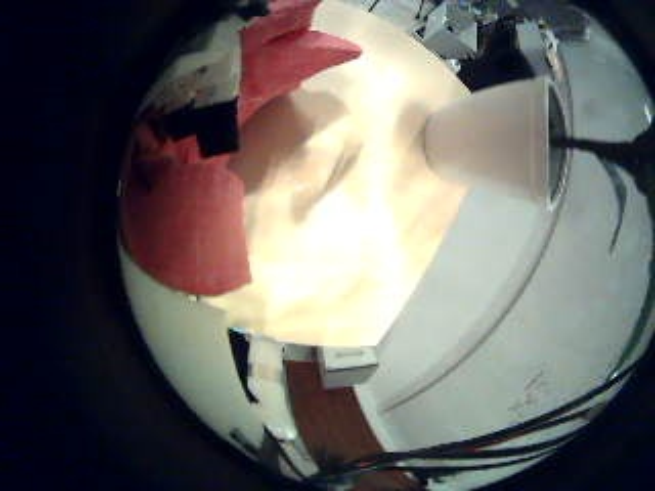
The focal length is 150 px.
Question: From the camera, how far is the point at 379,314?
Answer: 14.5 inches

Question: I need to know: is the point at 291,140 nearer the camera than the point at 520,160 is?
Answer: no

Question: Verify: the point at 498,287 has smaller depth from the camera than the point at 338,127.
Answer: no

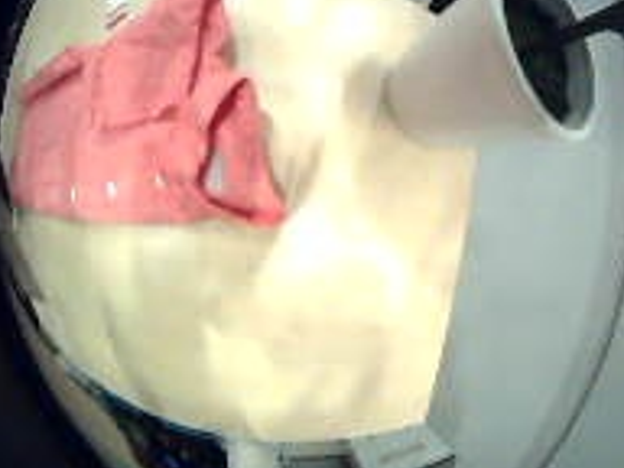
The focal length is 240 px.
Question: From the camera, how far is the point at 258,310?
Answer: 13.5 inches

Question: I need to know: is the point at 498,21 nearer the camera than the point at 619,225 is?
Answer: yes

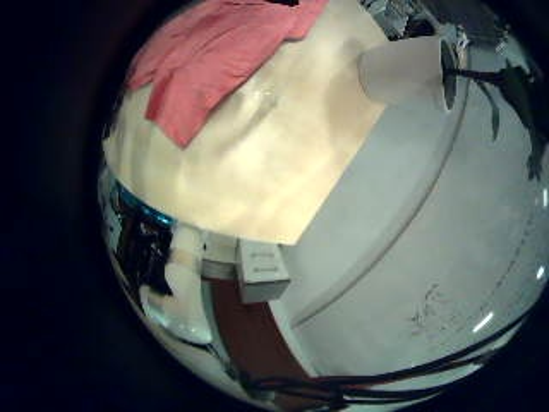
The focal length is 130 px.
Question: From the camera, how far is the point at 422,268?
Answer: 18.0 inches

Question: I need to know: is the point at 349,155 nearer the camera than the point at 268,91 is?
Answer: no

